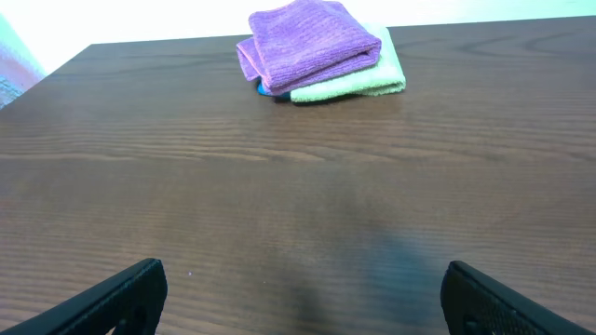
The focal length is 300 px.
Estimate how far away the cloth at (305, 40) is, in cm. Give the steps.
True size ≈ 15.6 cm
Endpoints: (240, 61), (359, 24)
Size in pixels = √((359 − 240)² + (61 − 24)²) = 125 px
Distance from the camera = focal length × true size / size in pixels = 300 × 15.6 / 125 = 37.4 cm
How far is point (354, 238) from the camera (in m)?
0.254
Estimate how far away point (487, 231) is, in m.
0.246
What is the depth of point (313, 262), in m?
0.243
